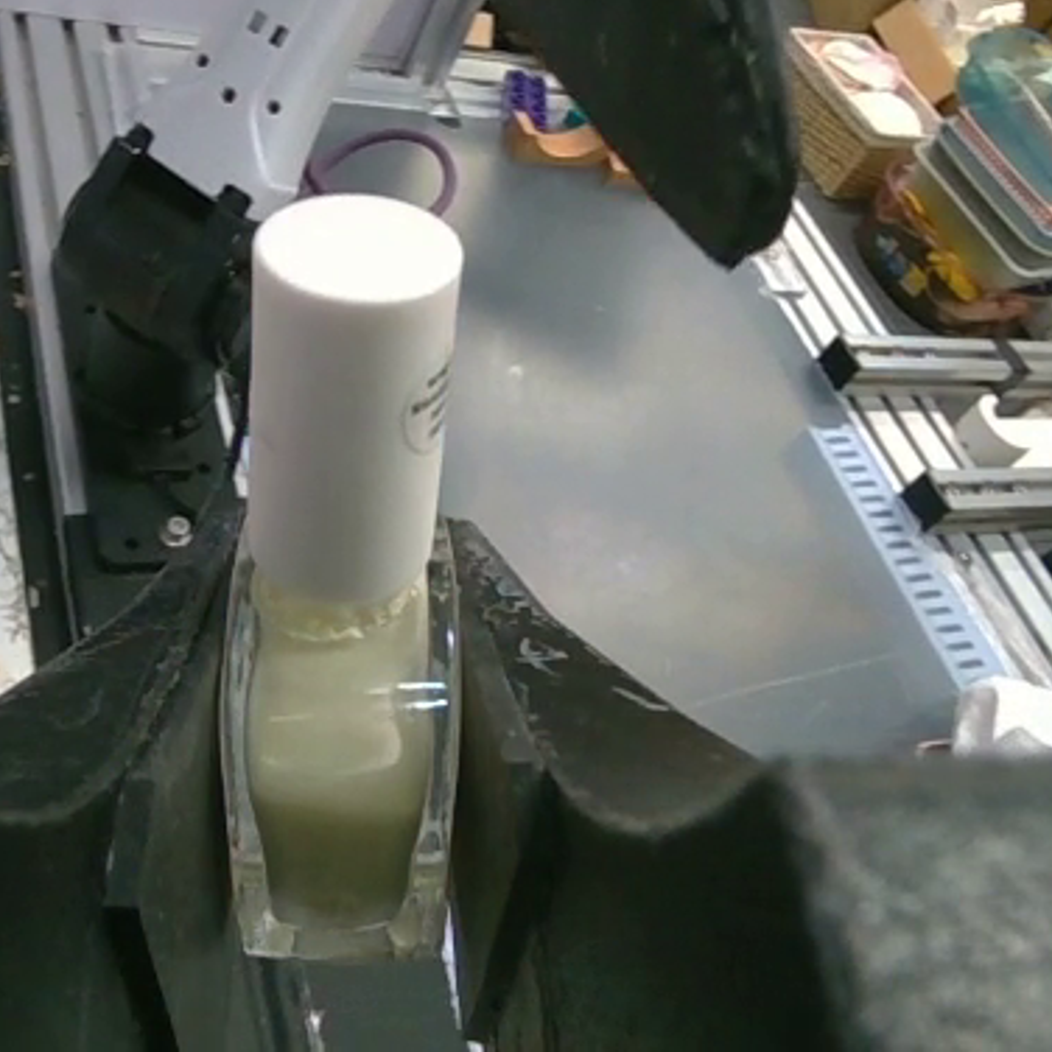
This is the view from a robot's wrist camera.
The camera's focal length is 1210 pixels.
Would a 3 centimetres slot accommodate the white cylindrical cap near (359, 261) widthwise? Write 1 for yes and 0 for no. 1
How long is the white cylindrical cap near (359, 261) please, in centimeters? 3.4 centimetres
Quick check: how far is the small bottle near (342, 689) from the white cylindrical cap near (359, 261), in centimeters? 3.8 centimetres
